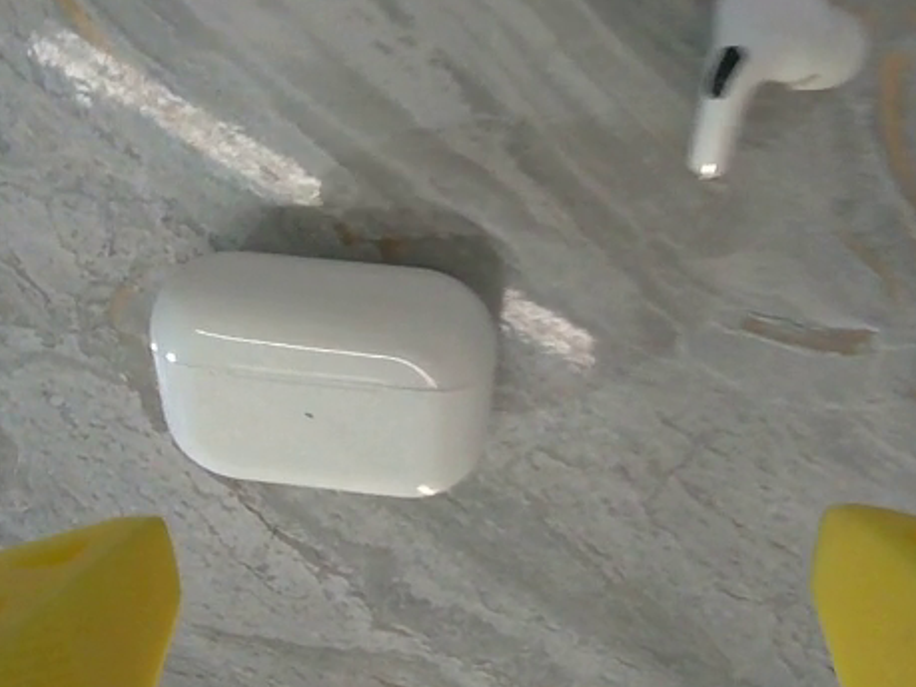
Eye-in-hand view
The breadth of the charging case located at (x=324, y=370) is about 58 millimetres.
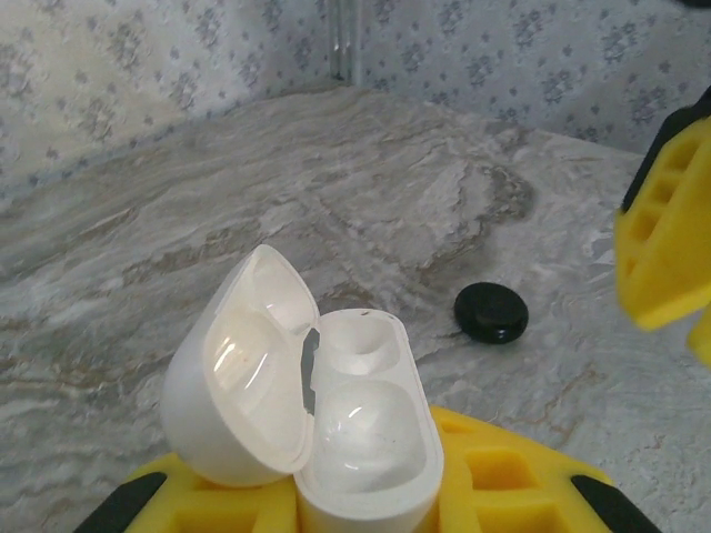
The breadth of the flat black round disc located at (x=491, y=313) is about 49 millimetres.
